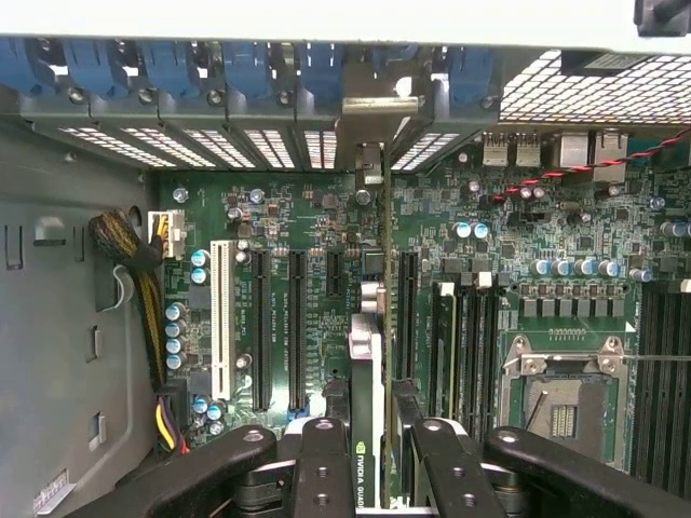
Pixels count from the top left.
depth of pixel (90, 367): 7.0 inches
depth of pixel (140, 337): 8.8 inches
depth of pixel (99, 381): 7.3 inches
depth of pixel (405, 97): 4.9 inches
depth of pixel (274, 97): 4.9 inches
depth of pixel (68, 392): 6.4 inches
camera-to-pixel (61, 321) distance: 6.2 inches
